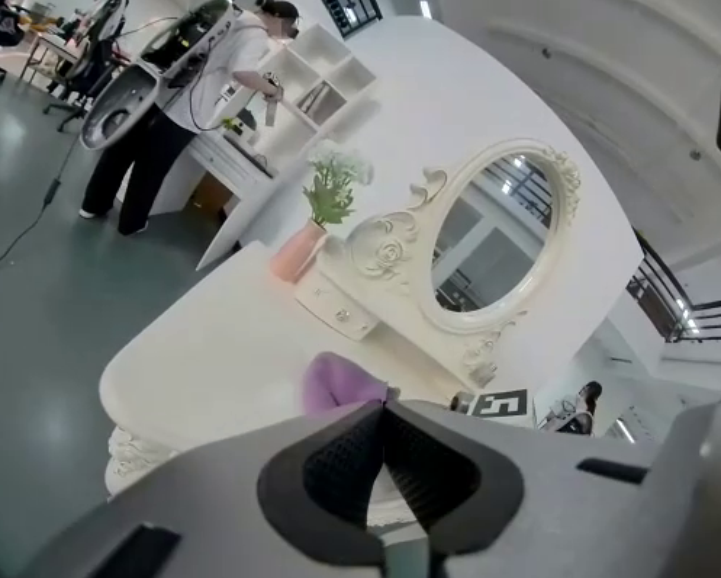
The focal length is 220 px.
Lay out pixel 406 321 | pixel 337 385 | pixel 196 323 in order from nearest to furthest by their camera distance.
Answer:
pixel 196 323
pixel 337 385
pixel 406 321

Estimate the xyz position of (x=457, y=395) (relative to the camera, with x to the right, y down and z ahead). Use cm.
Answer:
(10.6, 11.8, 21.2)

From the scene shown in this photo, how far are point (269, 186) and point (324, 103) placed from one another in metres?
0.778

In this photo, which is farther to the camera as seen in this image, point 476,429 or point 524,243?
point 524,243

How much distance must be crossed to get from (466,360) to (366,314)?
1.671ft

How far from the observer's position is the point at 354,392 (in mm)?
237

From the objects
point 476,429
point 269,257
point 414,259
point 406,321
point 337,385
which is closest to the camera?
point 476,429

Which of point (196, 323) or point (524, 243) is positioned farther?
point (524, 243)

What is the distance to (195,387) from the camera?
148mm

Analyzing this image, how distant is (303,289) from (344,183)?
0.202 meters

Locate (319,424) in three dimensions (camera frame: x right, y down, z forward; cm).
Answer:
(-1.7, 5.4, 7.9)

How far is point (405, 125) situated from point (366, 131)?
307 millimetres

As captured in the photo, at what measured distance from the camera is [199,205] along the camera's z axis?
1.935 m

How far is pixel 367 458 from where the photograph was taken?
0.085 meters

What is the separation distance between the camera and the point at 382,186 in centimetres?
143.8

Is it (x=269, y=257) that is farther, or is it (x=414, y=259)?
(x=414, y=259)

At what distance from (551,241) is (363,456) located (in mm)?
903

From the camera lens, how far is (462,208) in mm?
3082

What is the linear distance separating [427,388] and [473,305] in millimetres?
3045

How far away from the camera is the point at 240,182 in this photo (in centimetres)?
116.1

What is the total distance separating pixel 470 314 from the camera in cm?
68.4

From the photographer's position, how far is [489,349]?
0.715 meters

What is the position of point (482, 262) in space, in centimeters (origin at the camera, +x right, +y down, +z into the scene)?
(185.5, -42.2, 304.4)
